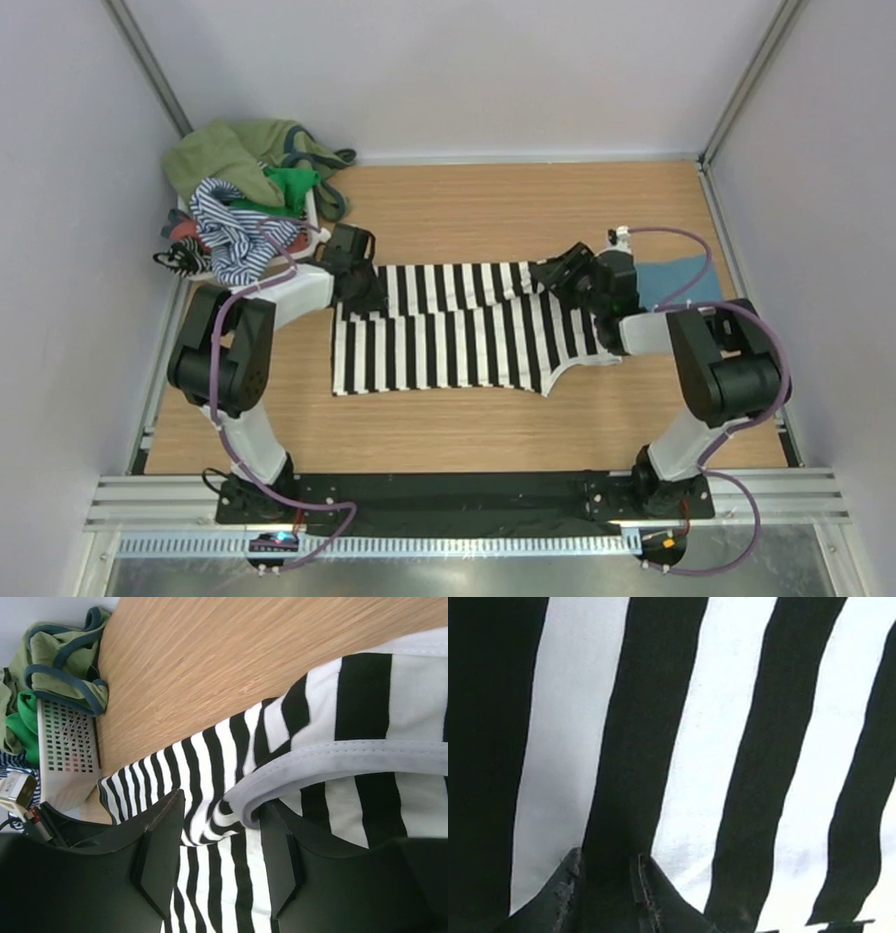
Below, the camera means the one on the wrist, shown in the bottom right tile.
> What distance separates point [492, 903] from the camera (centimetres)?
About 13.7 cm
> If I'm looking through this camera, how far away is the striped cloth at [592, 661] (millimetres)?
About 128 mm
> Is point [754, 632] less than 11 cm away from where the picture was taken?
No
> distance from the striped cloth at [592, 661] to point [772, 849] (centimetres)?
About 8.0 cm
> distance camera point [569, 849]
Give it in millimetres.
About 142 mm
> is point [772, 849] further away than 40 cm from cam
No
